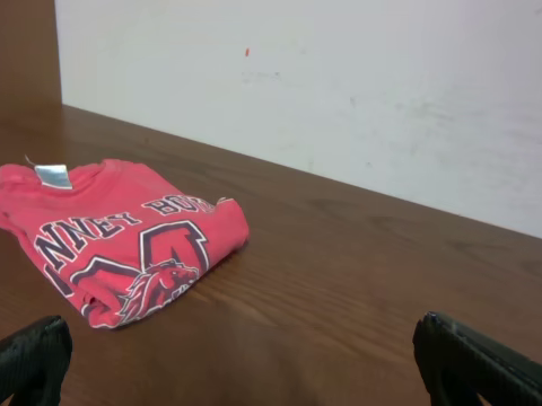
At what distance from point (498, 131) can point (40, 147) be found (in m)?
0.69

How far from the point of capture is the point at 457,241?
0.53 meters

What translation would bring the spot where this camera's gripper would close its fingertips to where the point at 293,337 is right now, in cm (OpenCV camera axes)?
(2.7, 8.5, 23.1)

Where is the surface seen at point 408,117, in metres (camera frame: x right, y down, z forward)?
(0.209, -0.130, 0.576)

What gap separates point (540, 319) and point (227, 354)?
34.7cm

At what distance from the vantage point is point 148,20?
60.7 cm

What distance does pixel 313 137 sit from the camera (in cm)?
62.5

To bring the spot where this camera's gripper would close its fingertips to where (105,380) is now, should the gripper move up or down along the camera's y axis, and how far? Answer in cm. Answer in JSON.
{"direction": "down", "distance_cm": 9.4}

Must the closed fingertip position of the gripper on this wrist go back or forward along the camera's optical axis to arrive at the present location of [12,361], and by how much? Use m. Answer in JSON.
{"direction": "back", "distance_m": 0.027}

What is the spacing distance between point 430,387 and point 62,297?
0.31 m

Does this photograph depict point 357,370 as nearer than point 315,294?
Yes

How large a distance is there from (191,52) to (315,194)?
318mm

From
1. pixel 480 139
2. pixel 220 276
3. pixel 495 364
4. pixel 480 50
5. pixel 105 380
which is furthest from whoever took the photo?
pixel 480 139

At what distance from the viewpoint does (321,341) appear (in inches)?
12.94

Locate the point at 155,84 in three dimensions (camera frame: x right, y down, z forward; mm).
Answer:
(-211, -217, 653)

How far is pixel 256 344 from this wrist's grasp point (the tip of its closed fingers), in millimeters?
233

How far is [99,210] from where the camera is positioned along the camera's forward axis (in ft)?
1.25

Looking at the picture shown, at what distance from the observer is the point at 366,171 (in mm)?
629

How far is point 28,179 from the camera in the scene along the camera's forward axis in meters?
0.38

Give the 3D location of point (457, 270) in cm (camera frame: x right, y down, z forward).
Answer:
(23.0, 8.3, 46.9)

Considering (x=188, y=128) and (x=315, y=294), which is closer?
(x=315, y=294)

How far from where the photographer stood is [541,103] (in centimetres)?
52.8

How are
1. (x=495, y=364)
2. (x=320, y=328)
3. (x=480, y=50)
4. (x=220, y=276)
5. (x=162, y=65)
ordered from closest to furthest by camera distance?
1. (x=495, y=364)
2. (x=320, y=328)
3. (x=220, y=276)
4. (x=480, y=50)
5. (x=162, y=65)

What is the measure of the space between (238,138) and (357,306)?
0.39m

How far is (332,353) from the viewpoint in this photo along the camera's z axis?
320 millimetres

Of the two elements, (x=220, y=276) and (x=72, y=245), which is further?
(x=220, y=276)

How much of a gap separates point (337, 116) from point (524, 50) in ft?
0.84
